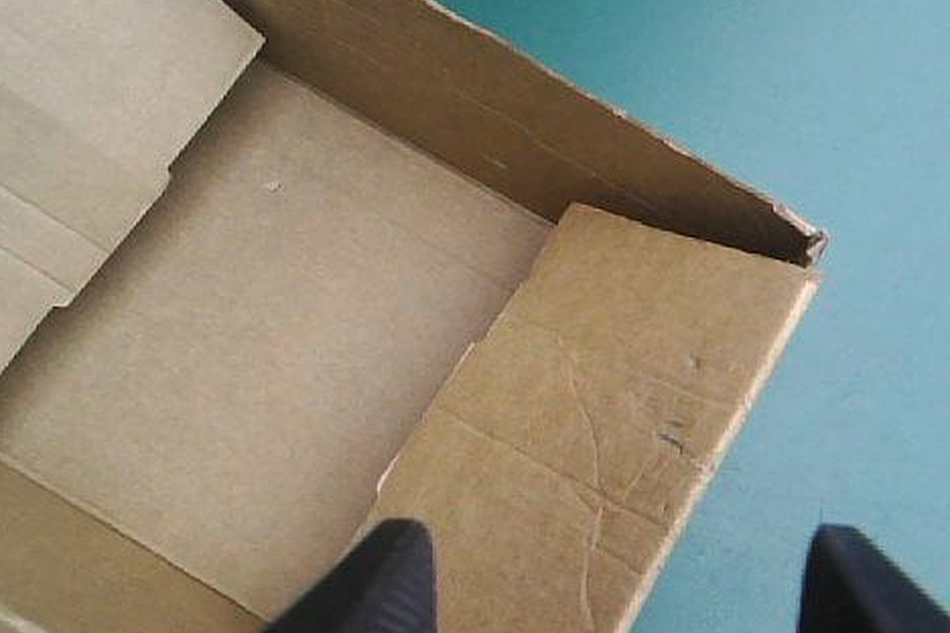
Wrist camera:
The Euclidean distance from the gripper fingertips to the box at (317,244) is twenty-seven centimetres.
